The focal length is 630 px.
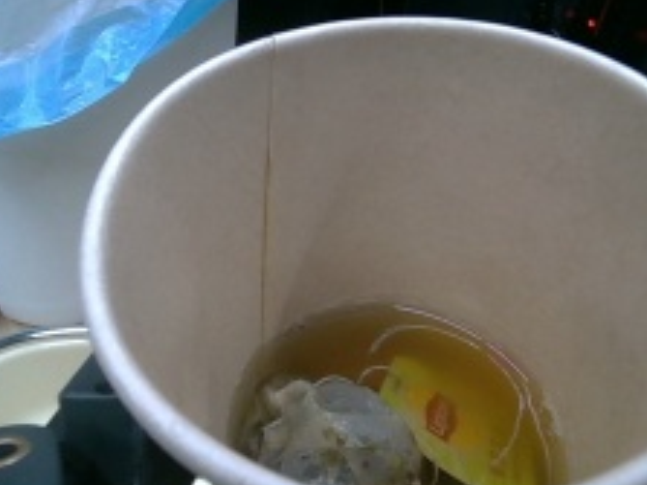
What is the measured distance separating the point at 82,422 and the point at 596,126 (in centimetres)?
7.4

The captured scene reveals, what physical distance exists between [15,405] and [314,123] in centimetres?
15.4

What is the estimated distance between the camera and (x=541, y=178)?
94 mm

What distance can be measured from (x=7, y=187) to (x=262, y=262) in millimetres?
229

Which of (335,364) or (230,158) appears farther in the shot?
(335,364)

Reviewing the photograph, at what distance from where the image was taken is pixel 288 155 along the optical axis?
0.320 feet

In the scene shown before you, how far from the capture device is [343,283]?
0.439 ft

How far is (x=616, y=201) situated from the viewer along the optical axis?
0.085 meters

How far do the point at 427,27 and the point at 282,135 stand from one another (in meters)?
0.026

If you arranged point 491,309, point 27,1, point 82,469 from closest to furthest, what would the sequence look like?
point 82,469
point 491,309
point 27,1

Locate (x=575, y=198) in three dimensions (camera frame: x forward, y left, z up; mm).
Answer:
(91, -37, 6)

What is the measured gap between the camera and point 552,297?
105 mm

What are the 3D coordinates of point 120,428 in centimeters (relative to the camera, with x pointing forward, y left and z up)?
(6.9, 2.3, -2.1)

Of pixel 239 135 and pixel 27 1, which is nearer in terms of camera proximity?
pixel 239 135

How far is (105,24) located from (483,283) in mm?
189

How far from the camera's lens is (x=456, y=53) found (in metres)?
0.091

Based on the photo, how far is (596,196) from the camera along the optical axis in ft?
0.288

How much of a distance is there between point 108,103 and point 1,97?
5.6 cm

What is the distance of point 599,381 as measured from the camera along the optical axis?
0.092 meters

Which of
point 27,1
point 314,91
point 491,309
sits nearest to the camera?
point 314,91

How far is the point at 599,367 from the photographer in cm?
9.2

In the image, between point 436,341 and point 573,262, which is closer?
point 573,262

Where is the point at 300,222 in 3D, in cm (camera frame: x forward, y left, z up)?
(11.3, 0.4, 0.3)
